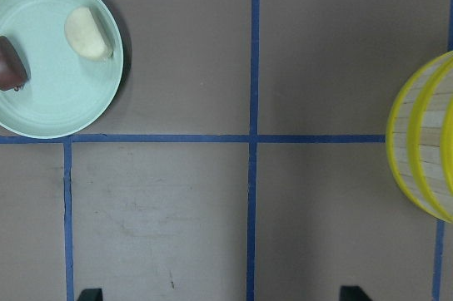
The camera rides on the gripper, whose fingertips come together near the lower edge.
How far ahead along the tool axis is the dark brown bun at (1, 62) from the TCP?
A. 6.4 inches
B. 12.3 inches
B. 12.3 inches

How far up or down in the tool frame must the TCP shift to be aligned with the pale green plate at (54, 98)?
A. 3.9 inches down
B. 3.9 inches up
B. 3.9 inches up

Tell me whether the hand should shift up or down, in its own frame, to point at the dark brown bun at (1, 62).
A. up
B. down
A. up

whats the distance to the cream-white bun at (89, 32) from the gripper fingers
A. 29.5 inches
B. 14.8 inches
B. 14.8 inches

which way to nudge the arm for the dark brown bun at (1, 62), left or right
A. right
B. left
B. left

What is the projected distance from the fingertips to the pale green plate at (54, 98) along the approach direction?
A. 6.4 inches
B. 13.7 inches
B. 13.7 inches

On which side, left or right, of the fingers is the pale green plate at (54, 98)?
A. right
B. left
B. left

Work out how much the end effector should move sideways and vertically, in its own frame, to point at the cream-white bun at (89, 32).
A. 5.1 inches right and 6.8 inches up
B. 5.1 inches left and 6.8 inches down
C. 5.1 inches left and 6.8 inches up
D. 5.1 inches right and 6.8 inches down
C. 5.1 inches left and 6.8 inches up

